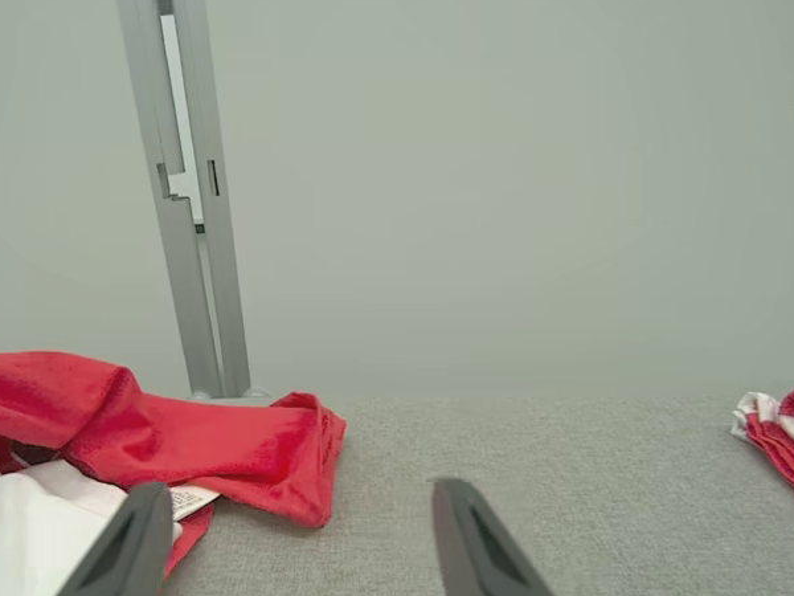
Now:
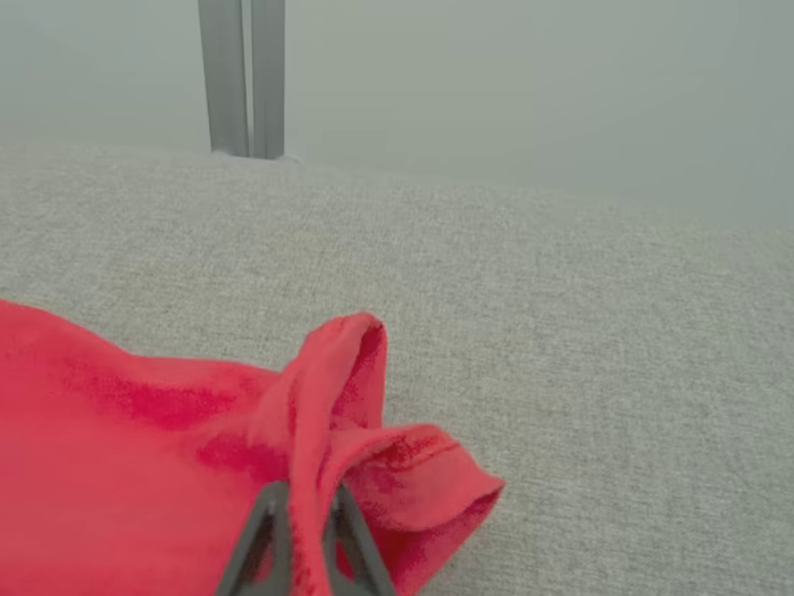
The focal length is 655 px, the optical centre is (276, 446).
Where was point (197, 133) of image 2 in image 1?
[179, 377]
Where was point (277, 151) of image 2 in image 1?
[245, 386]
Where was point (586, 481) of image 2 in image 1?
hidden
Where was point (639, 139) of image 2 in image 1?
[529, 337]
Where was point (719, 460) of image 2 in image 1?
[608, 556]
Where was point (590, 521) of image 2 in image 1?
out of view
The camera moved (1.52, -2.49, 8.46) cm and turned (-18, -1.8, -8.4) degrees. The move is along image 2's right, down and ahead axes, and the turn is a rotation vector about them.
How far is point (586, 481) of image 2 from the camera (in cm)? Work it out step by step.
Match in image 1: hidden, so can't triangulate
Estimated depth ~ 19.3 cm
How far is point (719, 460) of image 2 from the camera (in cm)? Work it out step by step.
Match in image 1: (608, 556)
Lens distortion: small
With the camera's turn undone = (608, 556) rotated by (18, 1.8, 8.4) degrees = (625, 399)
Shift in x = 625 - 719 = -94 px
Pixels from centre = 625 - 276 = 349 px
Depth = (focal length * move right - pixels from centre * move ahead) / shift = (655 * 1.52 - 349 * 8.46) / (-94) = (995.6 - 2952.54) / (-94) = -1956.94 / (-94) = 20.8 cm
